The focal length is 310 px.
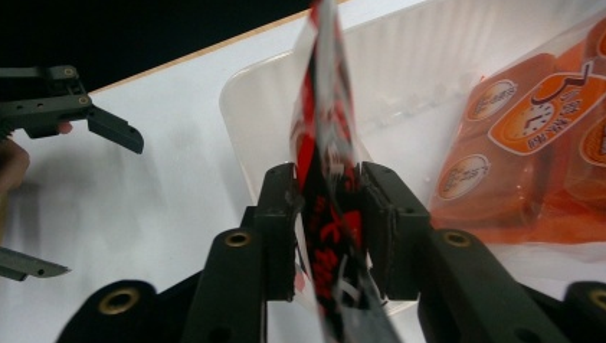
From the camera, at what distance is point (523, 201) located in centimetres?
14.8

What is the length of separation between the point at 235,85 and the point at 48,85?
13.3cm

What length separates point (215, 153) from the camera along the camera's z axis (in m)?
0.270

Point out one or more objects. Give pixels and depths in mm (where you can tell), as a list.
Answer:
- orange packet [526, 150]: 158 mm
- clear tub [245, 121]
- red snack packet [324, 199]

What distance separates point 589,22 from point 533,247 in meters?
0.138

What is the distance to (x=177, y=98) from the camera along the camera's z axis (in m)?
0.314

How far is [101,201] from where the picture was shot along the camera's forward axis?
260mm

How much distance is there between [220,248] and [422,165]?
20.6cm

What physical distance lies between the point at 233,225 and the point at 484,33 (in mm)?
237

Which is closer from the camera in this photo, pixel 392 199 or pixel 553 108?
pixel 392 199

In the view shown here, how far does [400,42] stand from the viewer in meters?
0.211

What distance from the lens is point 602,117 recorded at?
13.2 centimetres

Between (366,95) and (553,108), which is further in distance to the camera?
(366,95)

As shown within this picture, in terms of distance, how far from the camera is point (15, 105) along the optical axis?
0.193 metres

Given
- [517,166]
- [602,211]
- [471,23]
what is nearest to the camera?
[602,211]

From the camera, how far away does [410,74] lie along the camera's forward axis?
23.9cm

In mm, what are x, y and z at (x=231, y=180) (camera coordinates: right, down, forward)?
(-58, 8, 253)

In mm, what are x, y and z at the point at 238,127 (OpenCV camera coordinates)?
(-38, -26, 183)
